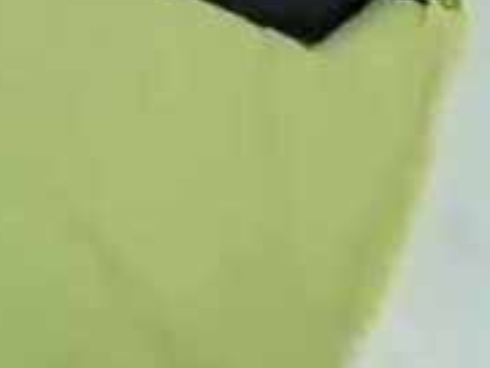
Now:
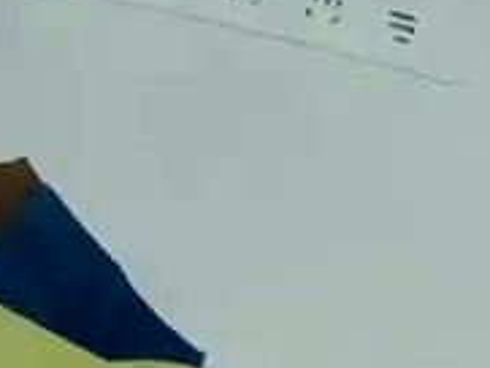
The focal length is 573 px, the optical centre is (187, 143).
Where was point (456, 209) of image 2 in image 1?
out of view
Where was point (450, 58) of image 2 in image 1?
out of view
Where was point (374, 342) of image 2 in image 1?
out of view
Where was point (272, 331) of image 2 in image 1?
out of view
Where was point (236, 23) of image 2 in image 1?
out of view
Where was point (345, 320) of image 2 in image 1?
out of view
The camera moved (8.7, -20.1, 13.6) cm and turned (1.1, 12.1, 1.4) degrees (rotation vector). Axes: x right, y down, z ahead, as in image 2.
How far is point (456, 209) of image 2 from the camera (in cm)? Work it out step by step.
In image 1: out of view, so can't triangulate
Depth by eye ≈ 20.5 cm
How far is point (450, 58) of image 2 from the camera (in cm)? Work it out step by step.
In image 1: out of view, so can't triangulate
Depth by eye ≈ 26.0 cm
